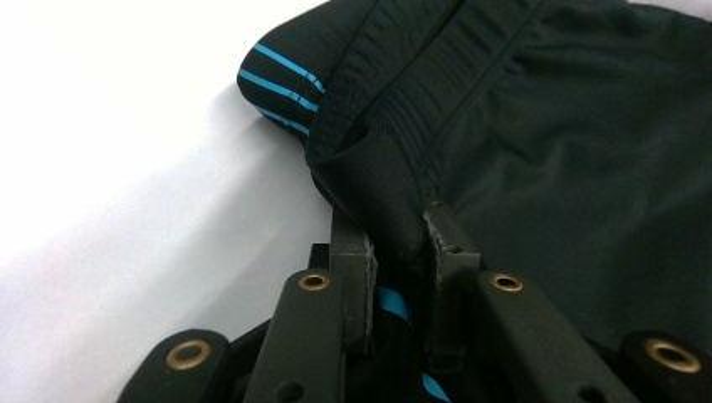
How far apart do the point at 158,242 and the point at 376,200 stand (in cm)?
7.6

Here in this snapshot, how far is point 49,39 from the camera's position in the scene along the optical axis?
0.137 metres

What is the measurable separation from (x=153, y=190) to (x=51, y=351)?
0.052 metres

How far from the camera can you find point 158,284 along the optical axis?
109mm

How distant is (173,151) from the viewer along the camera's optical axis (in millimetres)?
127

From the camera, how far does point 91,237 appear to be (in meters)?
0.111

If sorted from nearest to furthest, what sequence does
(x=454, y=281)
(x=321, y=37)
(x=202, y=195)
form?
(x=454, y=281) < (x=321, y=37) < (x=202, y=195)

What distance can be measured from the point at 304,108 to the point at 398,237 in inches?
1.66

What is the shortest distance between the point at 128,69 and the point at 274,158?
2.63 inches

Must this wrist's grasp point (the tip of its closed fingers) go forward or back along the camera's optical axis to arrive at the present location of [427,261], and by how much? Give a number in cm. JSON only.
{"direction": "back", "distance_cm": 3.0}

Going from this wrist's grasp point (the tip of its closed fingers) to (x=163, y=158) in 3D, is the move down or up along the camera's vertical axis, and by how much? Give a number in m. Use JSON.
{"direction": "up", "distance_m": 0.022}

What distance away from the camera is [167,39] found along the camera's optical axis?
0.147 m

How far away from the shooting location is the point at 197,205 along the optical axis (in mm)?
121

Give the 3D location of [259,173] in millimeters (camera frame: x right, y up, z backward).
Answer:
(-35, 10, -130)

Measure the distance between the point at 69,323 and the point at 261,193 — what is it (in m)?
0.065

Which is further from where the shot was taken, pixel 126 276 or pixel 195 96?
pixel 195 96

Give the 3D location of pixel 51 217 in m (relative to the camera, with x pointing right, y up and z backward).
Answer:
(-0.094, -0.005, -0.111)

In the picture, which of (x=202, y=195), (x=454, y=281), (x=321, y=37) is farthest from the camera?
(x=202, y=195)

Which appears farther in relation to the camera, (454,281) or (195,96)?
(195,96)

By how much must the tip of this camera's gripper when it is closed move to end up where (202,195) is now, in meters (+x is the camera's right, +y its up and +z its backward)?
(-0.061, 0.010, -0.009)

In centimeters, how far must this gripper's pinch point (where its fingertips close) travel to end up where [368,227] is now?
3.1

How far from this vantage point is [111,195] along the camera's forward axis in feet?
0.386

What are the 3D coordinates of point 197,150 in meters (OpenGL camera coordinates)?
(-0.057, 0.018, -0.129)

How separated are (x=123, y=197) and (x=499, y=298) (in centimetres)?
11.6

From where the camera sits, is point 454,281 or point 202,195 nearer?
point 454,281

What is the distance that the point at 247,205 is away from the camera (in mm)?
124

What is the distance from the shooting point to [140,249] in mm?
112
